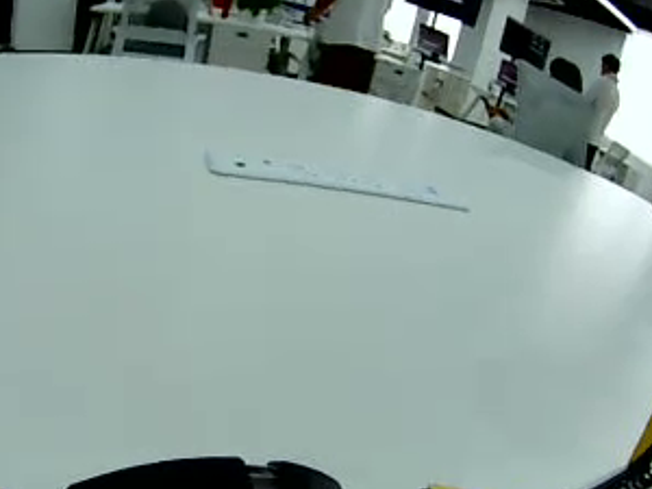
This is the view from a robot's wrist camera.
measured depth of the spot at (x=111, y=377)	176 millimeters
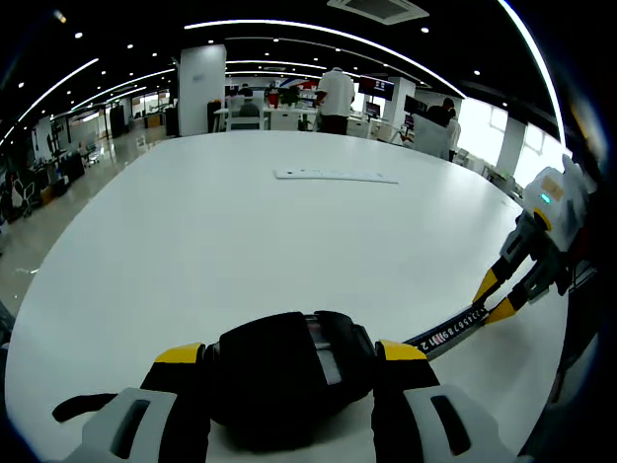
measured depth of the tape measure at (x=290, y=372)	63 millimeters
